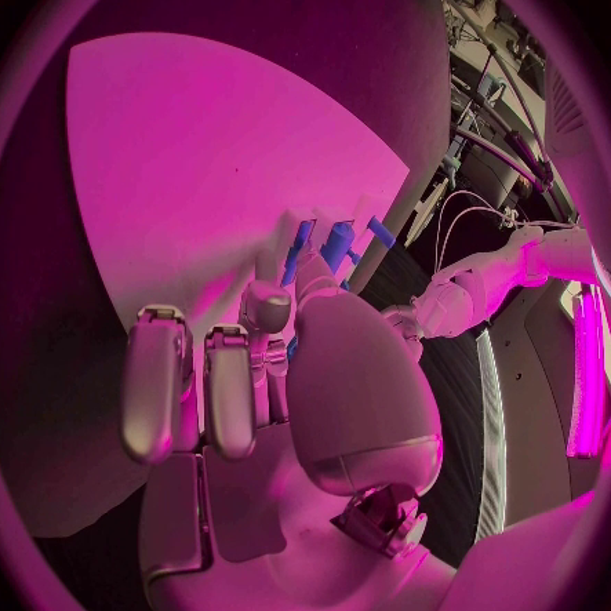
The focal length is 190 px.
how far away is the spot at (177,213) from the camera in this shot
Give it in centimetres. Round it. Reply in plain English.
From the viewpoint of this photo, the spot at (177,213) is 6 cm away.
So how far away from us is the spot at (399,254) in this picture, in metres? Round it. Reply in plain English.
The z-distance from the camera to the spot at (399,254) is 2.25 m.
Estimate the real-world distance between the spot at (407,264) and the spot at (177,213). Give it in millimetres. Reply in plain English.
The distance of the spot at (407,264) from the spot at (177,213) is about 2607 mm.
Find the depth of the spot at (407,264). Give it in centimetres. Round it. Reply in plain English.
The spot at (407,264) sits 223 cm from the camera.
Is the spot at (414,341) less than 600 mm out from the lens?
Yep
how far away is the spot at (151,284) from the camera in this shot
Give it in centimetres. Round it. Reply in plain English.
The depth of the spot at (151,284) is 7 cm.
